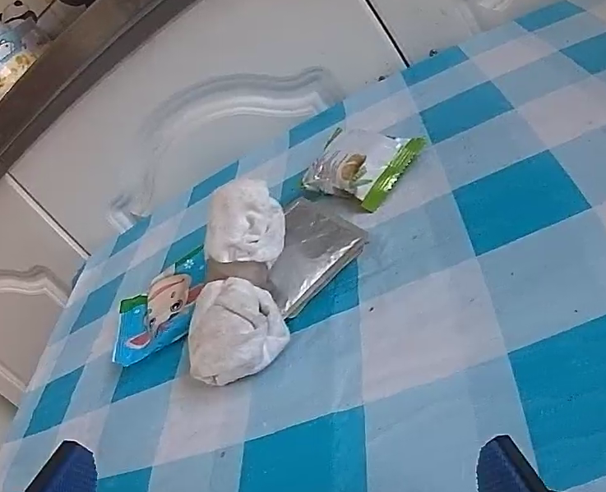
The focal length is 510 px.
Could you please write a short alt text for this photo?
Crumpled white items and several small packets rest on a blue and white checked tablecloth, with white cabinet doors behind.
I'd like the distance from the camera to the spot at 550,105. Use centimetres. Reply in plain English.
Roughly 26.2 cm from the viewpoint.
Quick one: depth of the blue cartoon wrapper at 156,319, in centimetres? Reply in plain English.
Around 30.2 cm.
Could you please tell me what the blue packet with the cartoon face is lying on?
It is lying on the checked tablecloth.
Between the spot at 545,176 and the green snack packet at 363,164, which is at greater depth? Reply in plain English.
The green snack packet at 363,164, I'd say.
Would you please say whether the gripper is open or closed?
The gripper appears to be open, with its two tips far apart.
